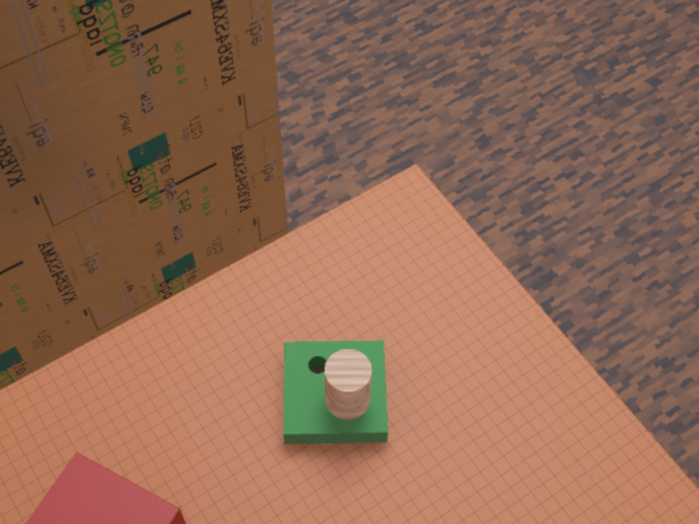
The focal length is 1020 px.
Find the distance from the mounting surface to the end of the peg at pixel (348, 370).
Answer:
6.3 centimetres
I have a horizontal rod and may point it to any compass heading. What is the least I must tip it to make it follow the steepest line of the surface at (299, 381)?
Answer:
0°
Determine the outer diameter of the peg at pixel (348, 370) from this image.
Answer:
4.2 centimetres
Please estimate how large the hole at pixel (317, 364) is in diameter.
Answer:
1.9 centimetres
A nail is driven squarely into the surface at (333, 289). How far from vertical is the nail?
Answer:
0°
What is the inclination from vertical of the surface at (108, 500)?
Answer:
90°
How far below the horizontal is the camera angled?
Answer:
59°
